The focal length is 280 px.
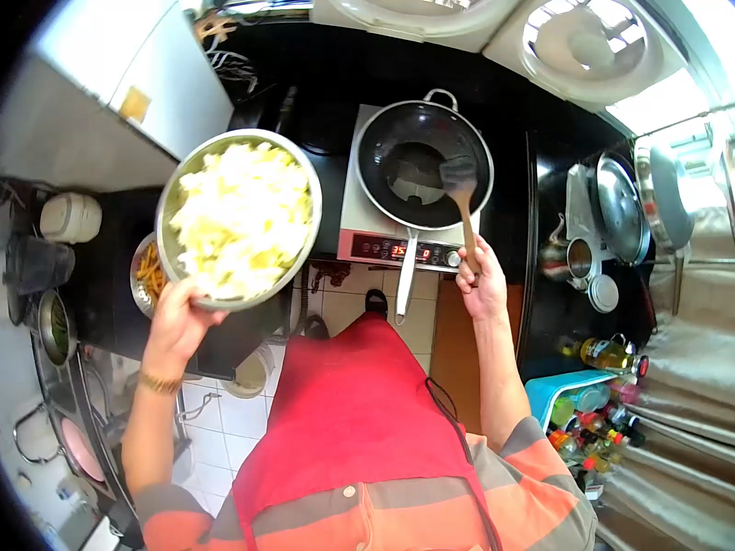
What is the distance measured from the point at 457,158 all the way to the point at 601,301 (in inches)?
19.26

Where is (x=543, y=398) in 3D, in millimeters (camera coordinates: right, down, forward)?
(436, 311, 562)

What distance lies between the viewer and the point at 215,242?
326 mm

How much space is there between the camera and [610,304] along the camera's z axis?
0.50 metres

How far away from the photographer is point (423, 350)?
147.3 centimetres

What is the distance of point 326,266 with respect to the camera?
142.1cm

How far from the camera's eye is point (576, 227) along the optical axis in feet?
2.16

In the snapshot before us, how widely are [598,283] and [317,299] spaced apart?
3.996 ft

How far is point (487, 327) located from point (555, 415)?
43.0cm

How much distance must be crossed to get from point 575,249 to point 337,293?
1.09 m

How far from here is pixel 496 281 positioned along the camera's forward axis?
1.447 feet

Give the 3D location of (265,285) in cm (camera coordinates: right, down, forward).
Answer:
(-13.0, 1.2, 34.2)

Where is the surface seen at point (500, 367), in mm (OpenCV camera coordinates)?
(214, 150, 406)

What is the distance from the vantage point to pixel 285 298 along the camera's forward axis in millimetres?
1347

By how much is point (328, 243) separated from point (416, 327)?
2.644 ft

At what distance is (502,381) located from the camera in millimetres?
398

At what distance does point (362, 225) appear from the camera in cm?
67.3

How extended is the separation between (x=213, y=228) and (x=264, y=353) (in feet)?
3.50
